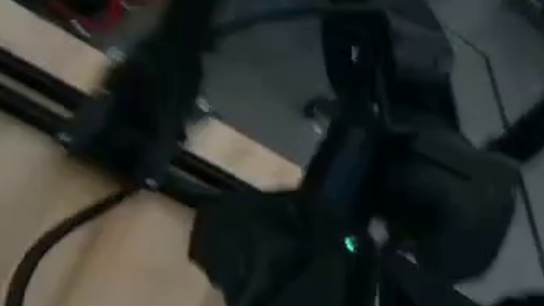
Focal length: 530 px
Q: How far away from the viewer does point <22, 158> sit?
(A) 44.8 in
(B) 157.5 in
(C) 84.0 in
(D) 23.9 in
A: D
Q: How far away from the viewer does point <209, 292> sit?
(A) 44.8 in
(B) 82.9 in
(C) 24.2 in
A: C
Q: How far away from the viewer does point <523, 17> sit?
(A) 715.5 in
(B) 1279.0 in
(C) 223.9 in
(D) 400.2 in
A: C
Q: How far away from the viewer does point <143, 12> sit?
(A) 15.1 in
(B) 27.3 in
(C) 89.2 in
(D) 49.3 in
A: C
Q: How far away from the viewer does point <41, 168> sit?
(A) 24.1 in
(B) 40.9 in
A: A
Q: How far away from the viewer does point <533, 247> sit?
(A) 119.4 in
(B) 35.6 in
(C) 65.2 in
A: A
